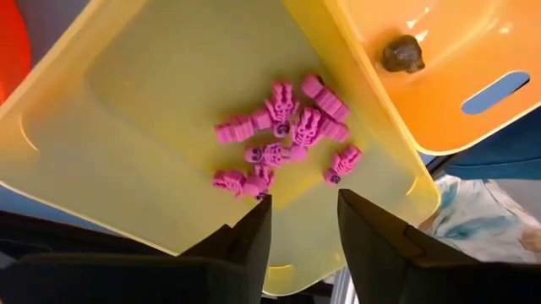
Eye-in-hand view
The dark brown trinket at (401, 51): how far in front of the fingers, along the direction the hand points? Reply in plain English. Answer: The along-axis distance from the fingertips to the dark brown trinket at (401, 51) works out to 2.6in.
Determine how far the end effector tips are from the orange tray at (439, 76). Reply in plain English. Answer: Right now, the orange tray at (439, 76) is 5.0in from the gripper tips.
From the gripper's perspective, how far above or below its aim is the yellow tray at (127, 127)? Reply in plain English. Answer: In the wrist camera image, the vertical offset of the yellow tray at (127, 127) from the gripper's pointing line is 0.6in up.
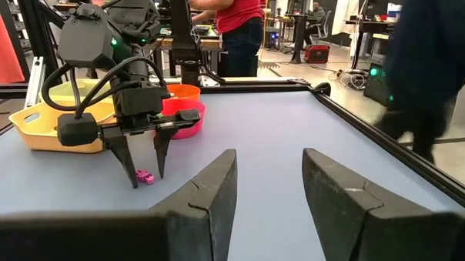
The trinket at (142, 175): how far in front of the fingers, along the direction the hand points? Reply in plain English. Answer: The along-axis distance from the fingertips to the trinket at (142, 175) works out to 8.3in.
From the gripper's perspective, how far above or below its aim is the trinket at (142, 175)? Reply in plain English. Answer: In the wrist camera image, the vertical offset of the trinket at (142, 175) from the gripper's pointing line is 5.5in down.
